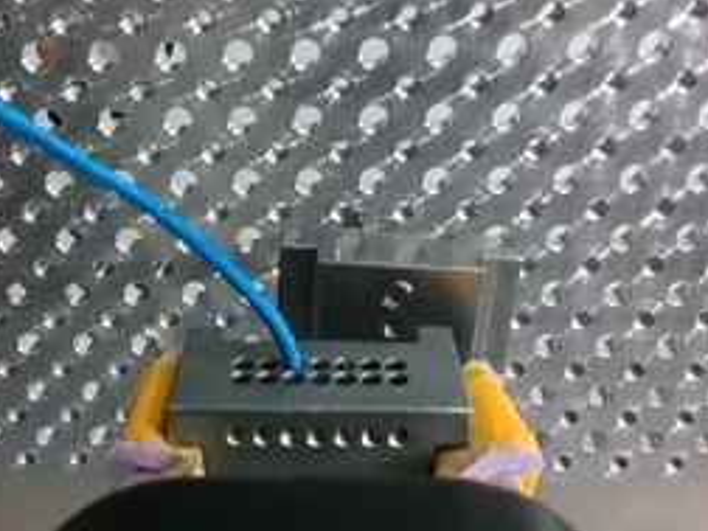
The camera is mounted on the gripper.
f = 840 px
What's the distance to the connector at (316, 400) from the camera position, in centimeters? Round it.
About 12 centimeters.
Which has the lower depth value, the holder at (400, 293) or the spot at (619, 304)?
The holder at (400, 293).
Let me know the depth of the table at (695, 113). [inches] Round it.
About 10 inches.
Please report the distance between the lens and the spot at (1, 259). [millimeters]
About 278 millimeters.
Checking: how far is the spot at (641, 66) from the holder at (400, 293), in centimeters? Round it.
About 14 centimeters.
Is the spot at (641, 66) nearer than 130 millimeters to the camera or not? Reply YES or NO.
NO.
